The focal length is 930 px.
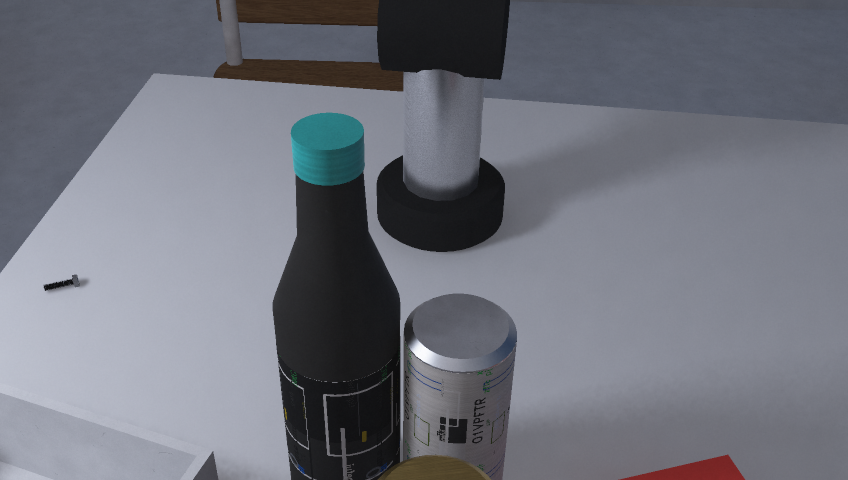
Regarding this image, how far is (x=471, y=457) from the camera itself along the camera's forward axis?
1.486 feet

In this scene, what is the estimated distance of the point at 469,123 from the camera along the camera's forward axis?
25.92 inches

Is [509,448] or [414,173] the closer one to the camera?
[509,448]

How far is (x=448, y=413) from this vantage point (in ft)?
1.422

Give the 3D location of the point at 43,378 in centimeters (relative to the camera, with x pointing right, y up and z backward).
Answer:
(-24.0, -8.7, -58.9)

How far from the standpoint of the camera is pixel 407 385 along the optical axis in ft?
1.459

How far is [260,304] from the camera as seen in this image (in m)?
0.649

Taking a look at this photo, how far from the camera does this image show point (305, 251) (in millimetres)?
408

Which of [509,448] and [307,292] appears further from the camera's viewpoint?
[509,448]

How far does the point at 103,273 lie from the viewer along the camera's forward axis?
2.206 feet

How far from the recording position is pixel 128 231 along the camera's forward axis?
2.339ft

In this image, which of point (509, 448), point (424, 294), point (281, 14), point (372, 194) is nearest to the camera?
point (509, 448)

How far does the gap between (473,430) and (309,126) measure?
16.3cm

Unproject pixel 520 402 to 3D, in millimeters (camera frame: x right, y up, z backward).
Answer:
(60, -101, -580)

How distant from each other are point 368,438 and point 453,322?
2.99 inches

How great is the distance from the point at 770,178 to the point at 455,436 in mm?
464

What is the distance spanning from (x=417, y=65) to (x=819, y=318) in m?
0.327
